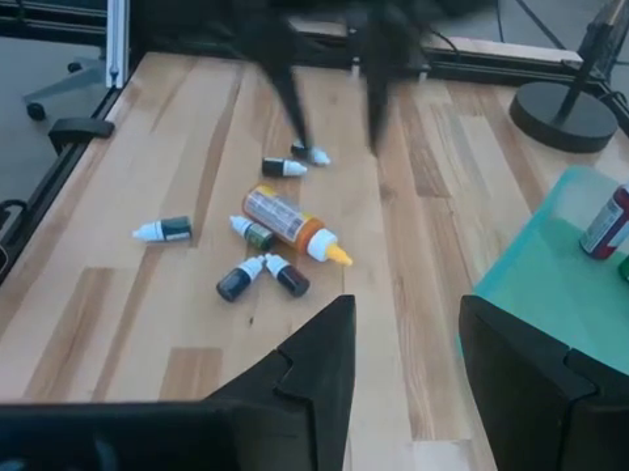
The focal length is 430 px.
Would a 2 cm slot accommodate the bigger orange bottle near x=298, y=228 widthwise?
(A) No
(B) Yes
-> A
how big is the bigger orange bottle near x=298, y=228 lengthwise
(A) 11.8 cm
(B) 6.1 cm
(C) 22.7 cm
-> A
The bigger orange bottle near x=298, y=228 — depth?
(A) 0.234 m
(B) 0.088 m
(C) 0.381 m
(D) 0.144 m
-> C
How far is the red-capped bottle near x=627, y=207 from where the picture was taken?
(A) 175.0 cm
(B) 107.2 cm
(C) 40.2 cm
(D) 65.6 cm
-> C
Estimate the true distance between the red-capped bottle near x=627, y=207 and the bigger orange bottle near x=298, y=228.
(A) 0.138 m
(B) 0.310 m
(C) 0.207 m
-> B
